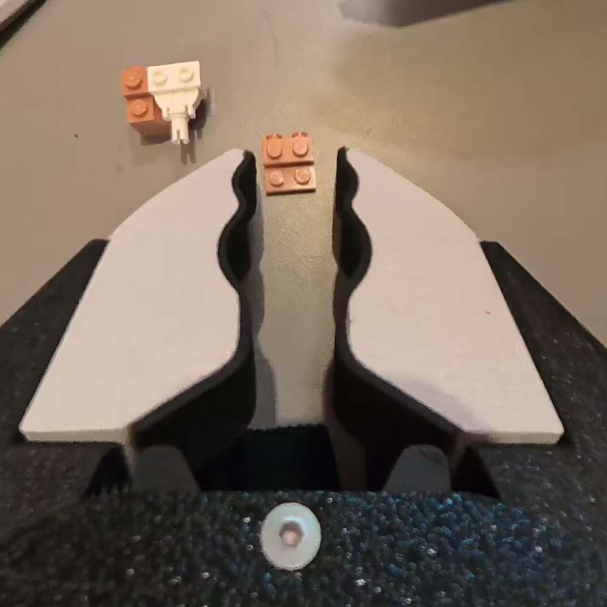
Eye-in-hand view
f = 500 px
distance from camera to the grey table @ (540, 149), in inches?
About 5.9 inches from the camera.
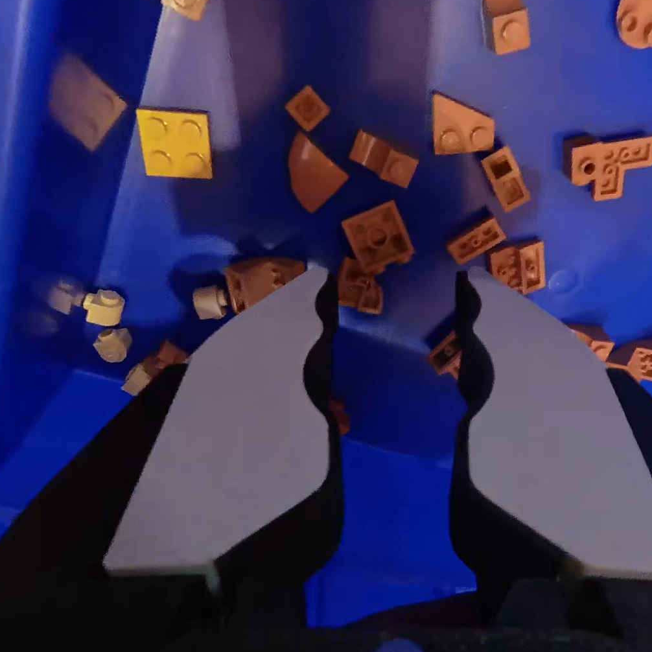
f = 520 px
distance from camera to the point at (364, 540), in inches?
About 6.8 inches from the camera.
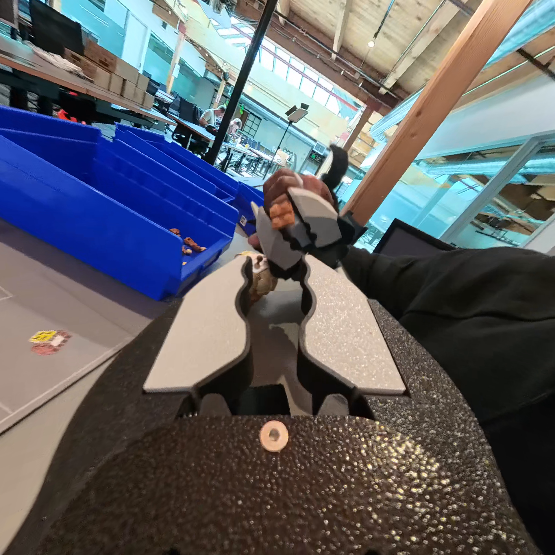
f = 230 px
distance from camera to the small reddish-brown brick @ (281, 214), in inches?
About 6.4 inches from the camera.
